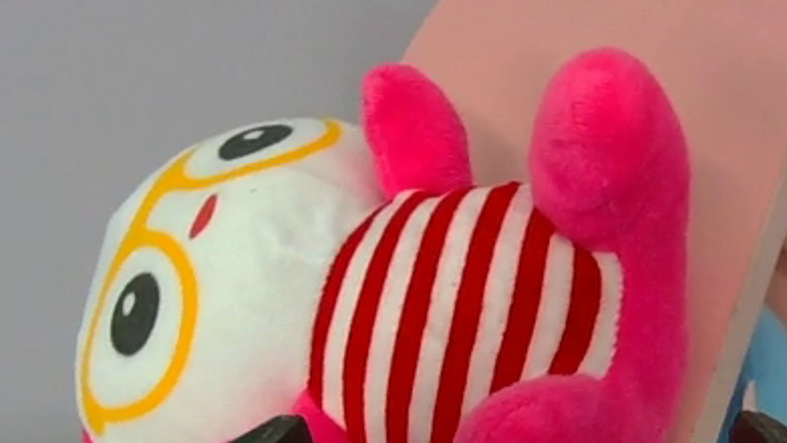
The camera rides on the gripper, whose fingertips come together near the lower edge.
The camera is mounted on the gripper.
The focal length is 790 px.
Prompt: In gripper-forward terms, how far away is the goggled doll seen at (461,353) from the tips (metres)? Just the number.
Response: 0.03

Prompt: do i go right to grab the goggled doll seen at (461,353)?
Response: No.

